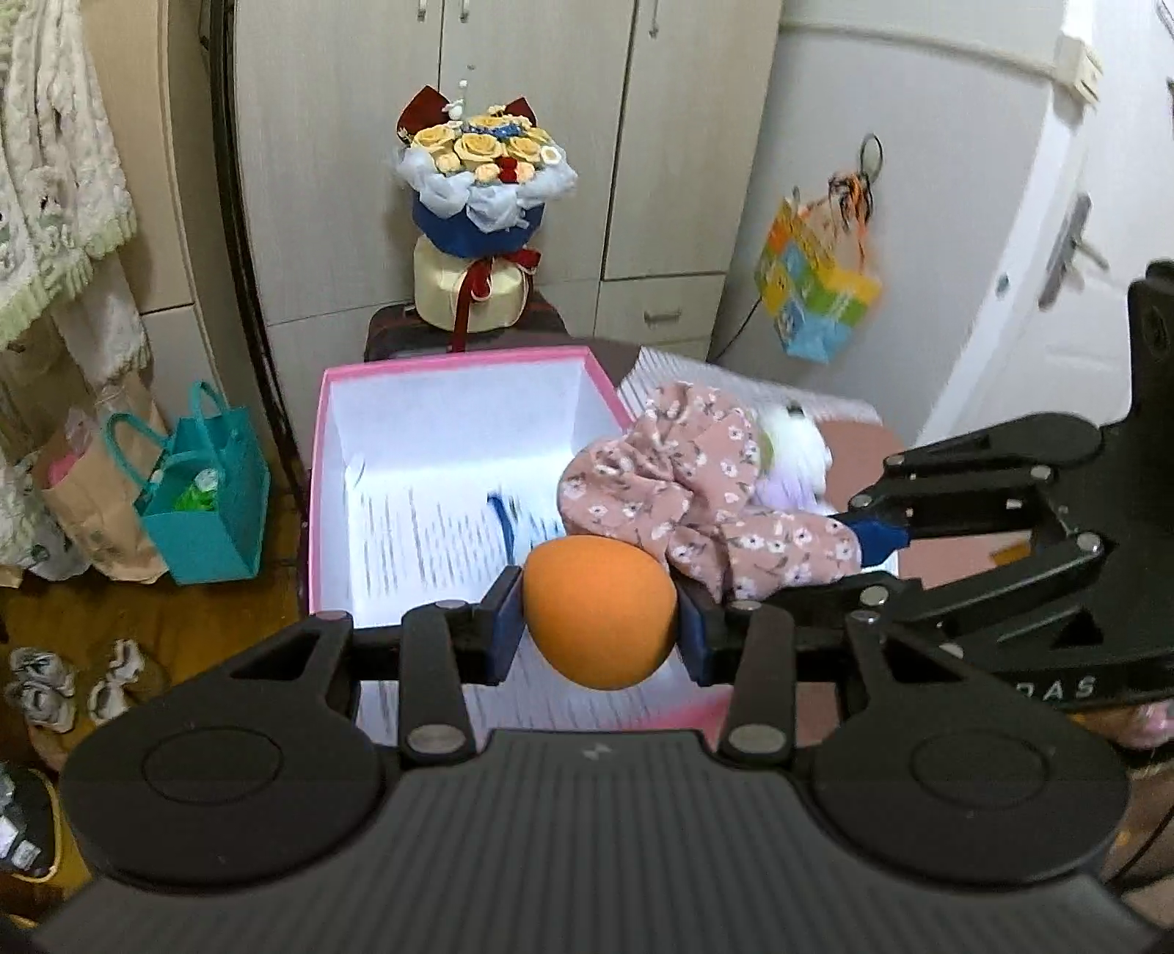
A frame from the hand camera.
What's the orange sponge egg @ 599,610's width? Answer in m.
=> 0.037
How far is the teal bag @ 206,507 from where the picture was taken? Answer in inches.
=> 30.5
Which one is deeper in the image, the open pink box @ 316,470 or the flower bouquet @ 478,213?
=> flower bouquet
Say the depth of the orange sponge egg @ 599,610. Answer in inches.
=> 4.7
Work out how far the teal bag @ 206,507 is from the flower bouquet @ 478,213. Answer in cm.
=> 66.9
